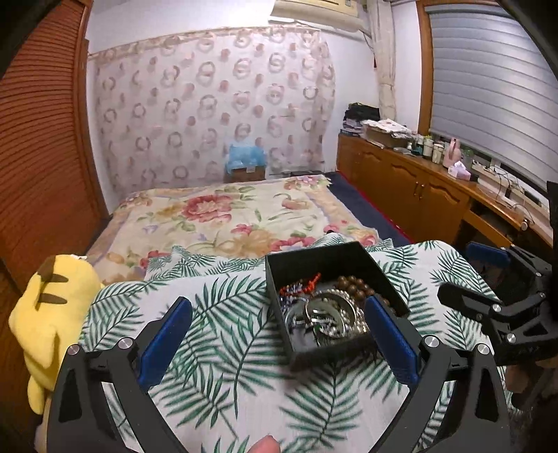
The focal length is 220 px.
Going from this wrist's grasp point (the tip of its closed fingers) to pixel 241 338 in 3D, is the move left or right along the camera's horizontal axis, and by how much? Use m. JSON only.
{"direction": "left", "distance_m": 0.041}

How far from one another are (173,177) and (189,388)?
6.563ft

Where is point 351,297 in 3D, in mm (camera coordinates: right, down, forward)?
(90, 74, 245)

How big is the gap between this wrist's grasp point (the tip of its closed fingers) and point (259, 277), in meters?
0.165

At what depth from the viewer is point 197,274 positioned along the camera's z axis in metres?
0.618

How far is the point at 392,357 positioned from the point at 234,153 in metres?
2.005

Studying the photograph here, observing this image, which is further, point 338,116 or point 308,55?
point 338,116

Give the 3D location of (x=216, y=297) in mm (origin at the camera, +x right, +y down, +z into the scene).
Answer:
(-81, 79, 265)

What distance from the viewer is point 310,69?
154.2 cm

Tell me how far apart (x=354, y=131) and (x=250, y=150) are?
1.019 meters

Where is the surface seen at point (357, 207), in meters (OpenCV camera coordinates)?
(0.421, -0.160, 1.081)

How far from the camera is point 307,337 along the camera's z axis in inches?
8.55

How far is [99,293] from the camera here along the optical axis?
0.247 metres

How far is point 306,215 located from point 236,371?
0.866 m

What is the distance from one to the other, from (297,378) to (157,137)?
2.036 meters

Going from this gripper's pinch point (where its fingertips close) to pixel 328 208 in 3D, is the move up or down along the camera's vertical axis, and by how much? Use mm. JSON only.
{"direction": "up", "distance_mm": 183}

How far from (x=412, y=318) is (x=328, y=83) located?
85.15 inches

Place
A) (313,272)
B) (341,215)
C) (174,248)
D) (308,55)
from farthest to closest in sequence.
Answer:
(308,55)
(341,215)
(174,248)
(313,272)

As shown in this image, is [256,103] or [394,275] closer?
[394,275]

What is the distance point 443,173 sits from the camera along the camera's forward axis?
1.031 m

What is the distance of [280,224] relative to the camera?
3.095 feet

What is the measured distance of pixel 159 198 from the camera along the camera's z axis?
111.4 cm

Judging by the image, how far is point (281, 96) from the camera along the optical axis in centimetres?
166.6

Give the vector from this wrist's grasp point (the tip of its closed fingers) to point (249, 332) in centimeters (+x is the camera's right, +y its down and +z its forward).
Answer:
(-3.2, 7.3, 9.5)

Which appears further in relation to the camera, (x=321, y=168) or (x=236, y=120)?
(x=321, y=168)

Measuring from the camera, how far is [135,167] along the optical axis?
1611mm

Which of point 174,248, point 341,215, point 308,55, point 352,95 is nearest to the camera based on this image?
point 174,248
